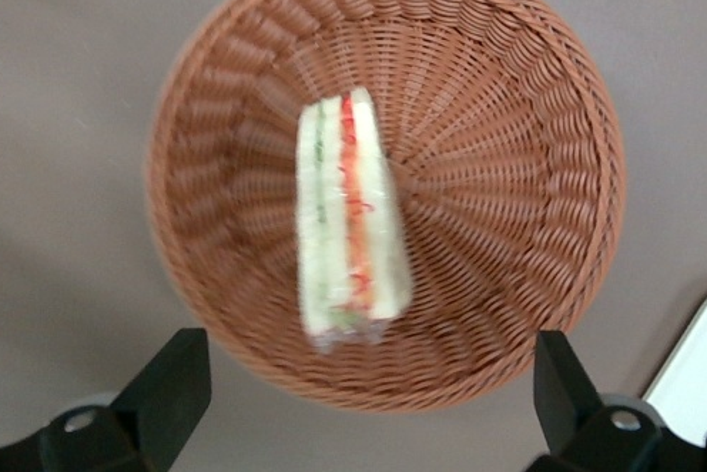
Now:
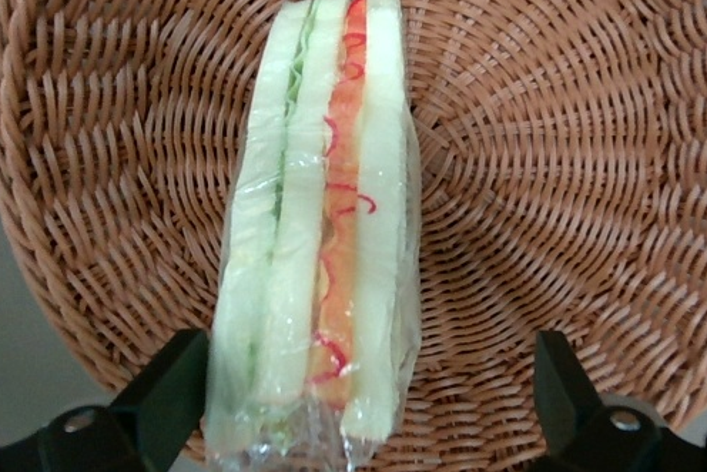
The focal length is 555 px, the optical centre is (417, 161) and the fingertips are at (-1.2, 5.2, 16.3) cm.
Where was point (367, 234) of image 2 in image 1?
[370, 222]
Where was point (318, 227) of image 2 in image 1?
[344, 223]
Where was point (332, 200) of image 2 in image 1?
[349, 208]
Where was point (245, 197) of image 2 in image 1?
[303, 214]
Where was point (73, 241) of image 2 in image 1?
[198, 265]
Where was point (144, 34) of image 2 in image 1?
[224, 137]
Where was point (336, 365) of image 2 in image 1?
[363, 284]
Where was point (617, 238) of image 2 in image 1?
[529, 213]
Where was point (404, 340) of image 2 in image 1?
[398, 276]
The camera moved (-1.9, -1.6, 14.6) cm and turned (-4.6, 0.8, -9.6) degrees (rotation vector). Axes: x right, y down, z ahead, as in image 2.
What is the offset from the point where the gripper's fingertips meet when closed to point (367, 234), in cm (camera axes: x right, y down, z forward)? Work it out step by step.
Same point in image 1: (370, 222)
Lens distortion: small
With the camera's turn undone = (370, 222) rotated by (4.6, -0.8, 9.6) degrees = (357, 168)
Shift in y = 168 - 234 = -66 px
Pixels from centre = 168 - 161 = 7 px
Depth = (focal length * move down - pixels from centre * move ahead) / shift = (555 * (-1.6) - 7 * 14.6) / (-66) = (-888 - 102.2) / (-66) = -990.2 / (-66) = 15.0 cm
Right of the camera = (x - centre x) * depth / focal length = (367 - 417) * 15.0 / 555 = -1.4 cm
Down from the camera = (y - centre y) * depth / focal length = (234 - 161) * 15.0 / 555 = 2.0 cm
From the fingertips = (right, down, depth) - fingertips = (-1.4, 2.0, 15.0) - (-1.2, 5.2, 16.3) = (-0.2, -3.2, -1.3) cm
Between the fingers? no
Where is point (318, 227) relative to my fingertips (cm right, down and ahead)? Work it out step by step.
Same point in image 1: (344, 223)
Lens distortion: small
With the camera's turn undone = (344, 223) rotated by (4.6, -0.8, 9.6) degrees = (331, 165)
Shift in y = 165 - 227 = -62 px
Pixels from centre = 165 - 161 = 4 px
Depth = (focal length * move down - pixels from centre * move ahead) / shift = (555 * (-1.6) - 4 * 14.6) / (-62) = (-888 - 58.4) / (-62) = -946.4 / (-62) = 15.3 cm
Right of the camera = (x - centre x) * depth / focal length = (318 - 417) * 15.3 / 555 = -2.7 cm
Down from the camera = (y - centre y) * depth / focal length = (227 - 161) * 15.3 / 555 = 1.8 cm
From the fingertips = (right, down, depth) - fingertips = (-2.7, 1.8, 15.3) - (-1.2, 5.2, 16.3) = (-1.5, -3.4, -1.0) cm
Between the fingers? no
